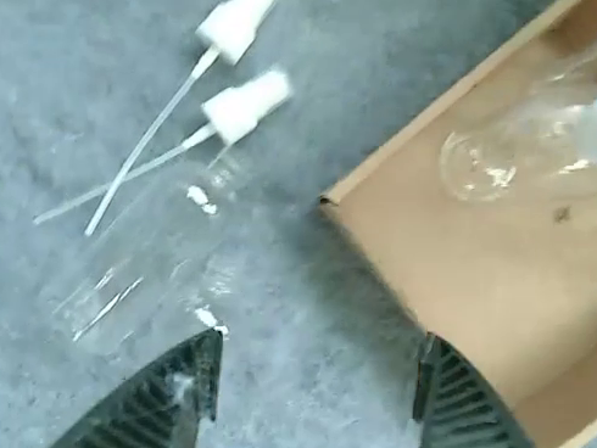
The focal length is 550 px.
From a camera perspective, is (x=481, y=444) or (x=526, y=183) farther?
(x=526, y=183)

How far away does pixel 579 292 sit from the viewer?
0.898 ft

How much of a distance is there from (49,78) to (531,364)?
27.1 centimetres

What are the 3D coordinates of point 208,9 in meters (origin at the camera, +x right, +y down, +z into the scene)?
(-0.043, -0.102, 0.264)

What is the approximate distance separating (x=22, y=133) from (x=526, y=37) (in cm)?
22.8

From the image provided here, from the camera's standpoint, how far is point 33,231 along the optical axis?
0.259 meters

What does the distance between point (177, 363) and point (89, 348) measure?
0.585 ft

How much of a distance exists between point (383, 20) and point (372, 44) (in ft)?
0.041

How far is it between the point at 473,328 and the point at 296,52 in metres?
0.158

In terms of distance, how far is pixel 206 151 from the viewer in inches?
10.39

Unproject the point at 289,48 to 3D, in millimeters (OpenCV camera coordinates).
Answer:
(-5, -84, 267)

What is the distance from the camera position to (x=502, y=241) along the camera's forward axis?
0.271 metres

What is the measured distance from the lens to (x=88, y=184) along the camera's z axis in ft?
0.854

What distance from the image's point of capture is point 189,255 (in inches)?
10.38

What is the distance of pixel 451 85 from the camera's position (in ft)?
0.889

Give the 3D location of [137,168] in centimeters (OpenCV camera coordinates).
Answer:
(-7.8, -2.7, 26.2)

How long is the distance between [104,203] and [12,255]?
50mm

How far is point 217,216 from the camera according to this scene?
264 millimetres

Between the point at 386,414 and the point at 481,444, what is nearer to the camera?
the point at 481,444

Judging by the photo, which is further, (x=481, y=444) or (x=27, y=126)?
(x=27, y=126)

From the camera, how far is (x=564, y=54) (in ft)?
0.890
